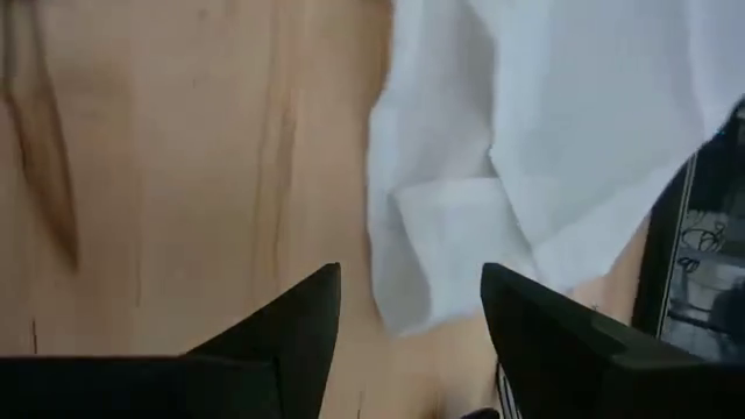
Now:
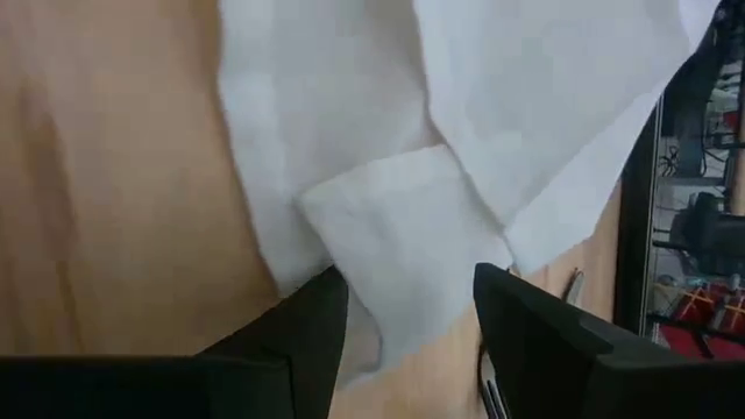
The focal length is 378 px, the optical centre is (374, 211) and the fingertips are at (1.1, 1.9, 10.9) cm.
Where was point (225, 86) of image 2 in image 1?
[375, 112]
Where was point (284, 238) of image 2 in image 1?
[383, 221]
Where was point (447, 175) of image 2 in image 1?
[494, 201]
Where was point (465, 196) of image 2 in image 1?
[509, 218]
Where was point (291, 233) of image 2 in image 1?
[388, 219]
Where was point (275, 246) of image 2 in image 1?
[376, 226]
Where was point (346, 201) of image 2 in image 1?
[424, 203]
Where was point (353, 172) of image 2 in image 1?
[432, 184]
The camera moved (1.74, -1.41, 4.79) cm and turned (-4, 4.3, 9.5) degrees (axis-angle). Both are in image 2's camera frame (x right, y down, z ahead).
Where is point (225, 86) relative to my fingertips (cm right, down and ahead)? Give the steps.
Same point in image 1: (375, 112)
Lens distortion: small
Without the rotation = (375, 112) rotated by (4, -4.3, -9.5) degrees = (327, 86)
Parallax in x = 327 - 225 = 102 px
Pixels from centre = 327 - 374 = -47 px
Depth = (focal length * move right - pixels from centre * move ahead) / parallax = (378 * 1.74 - (-47) * 4.79) / 102 = (657.72 - (-225.13)) / 102 = 882.85 / 102 = 8.7 cm
Right of the camera = (x - centre x) * depth / focal length = (225 - 374) * 8.7 / 378 = -3.4 cm
Down from the camera = (y - centre y) * depth / focal length = (86 - 211) * 8.7 / 378 = -2.9 cm
From the fingertips = (right, down, depth) - fingertips = (-3.4, -2.9, 8.7) - (1.1, 1.9, 10.9) = (-4.5, -4.8, -2.2) cm
Would closing now pinch that exact spot? no
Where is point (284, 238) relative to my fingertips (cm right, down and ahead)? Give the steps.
Same point in image 1: (383, 221)
Lens distortion: small
Without the rotation = (383, 221) rotated by (4, -4.3, -9.5) degrees = (354, 195)
Parallax in x = 354 - 284 = 70 px
Pixels from centre = 354 - 374 = -20 px
Depth = (focal length * move right - pixels from centre * move ahead) / parallax = (378 * 1.74 - (-20) * 4.79) / 70 = (657.72 - (-95.8)) / 70 = 753.52 / 70 = 10.8 cm
Right of the camera = (x - centre x) * depth / focal length = (284 - 374) * 10.8 / 378 = -2.6 cm
Down from the camera = (y - centre y) * depth / focal length = (238 - 211) * 10.8 / 378 = 0.8 cm
From the fingertips = (right, down, depth) - fingertips = (-2.6, 0.8, 10.8) - (1.1, 1.9, 10.9) = (-3.7, -1.1, -0.1) cm
Would closing now pinch that exact spot? maybe
